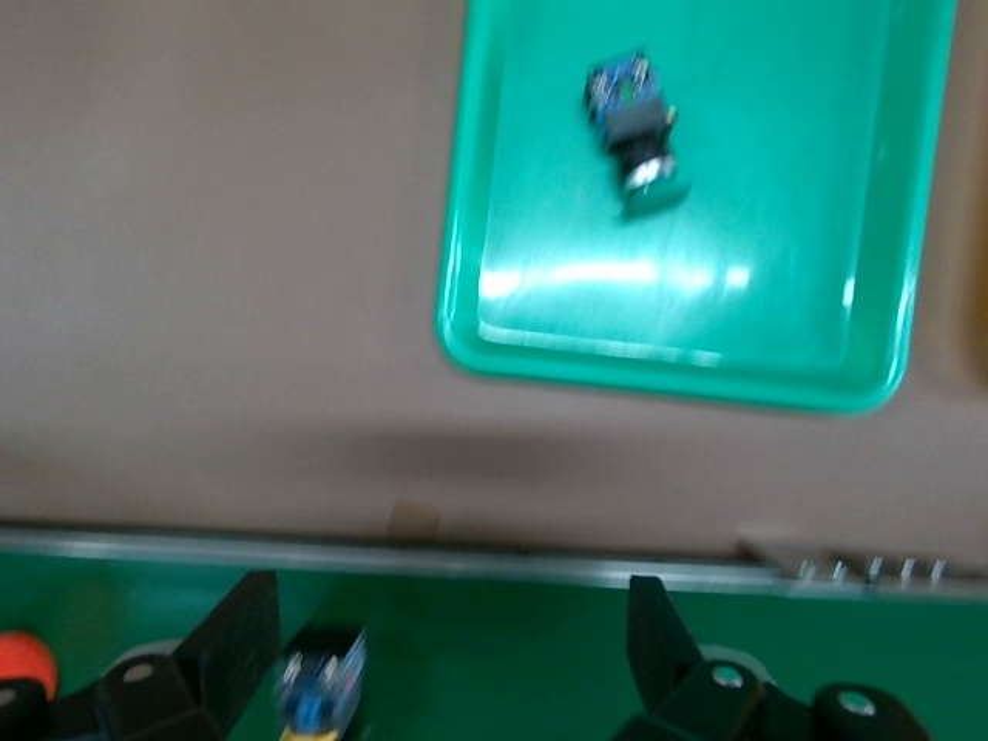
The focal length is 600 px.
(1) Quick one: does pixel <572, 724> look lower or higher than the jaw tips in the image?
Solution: Pixel <572, 724> is lower in the image.
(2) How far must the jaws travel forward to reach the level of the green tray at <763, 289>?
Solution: 18.5cm along the approach axis.
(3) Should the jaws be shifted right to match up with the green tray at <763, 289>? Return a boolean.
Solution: true
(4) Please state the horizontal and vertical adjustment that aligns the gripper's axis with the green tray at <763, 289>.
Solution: Move the gripper 16.4cm right and 8.6cm up.
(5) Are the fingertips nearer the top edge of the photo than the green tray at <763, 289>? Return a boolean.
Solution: False.
